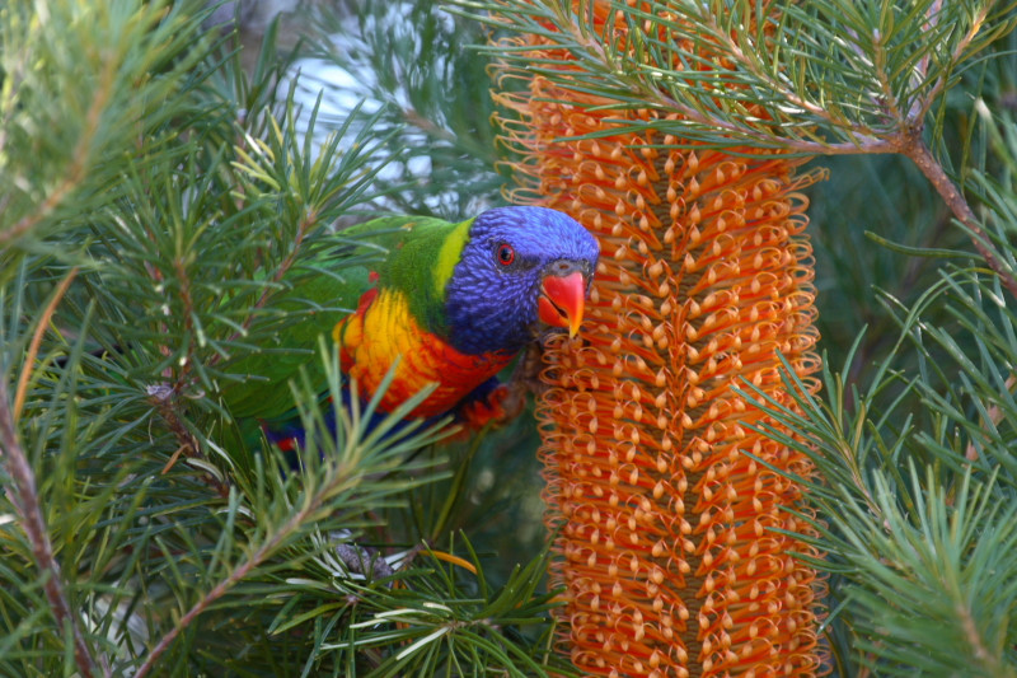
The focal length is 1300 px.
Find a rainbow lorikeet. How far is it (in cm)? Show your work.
Location: (434, 312)
Opposite edges: (228, 401), (596, 243)
Apparent size = sqrt((596 - 228)^2 + (401 - 243)^2) = 400 px
True size ≈ 12.4 cm
Distance from the camera = focal length * true size / apparent size = 1300 * 12.4 / 400 = 40.3 cm
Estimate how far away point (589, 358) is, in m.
0.328
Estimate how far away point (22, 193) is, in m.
0.230
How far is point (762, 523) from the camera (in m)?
0.308
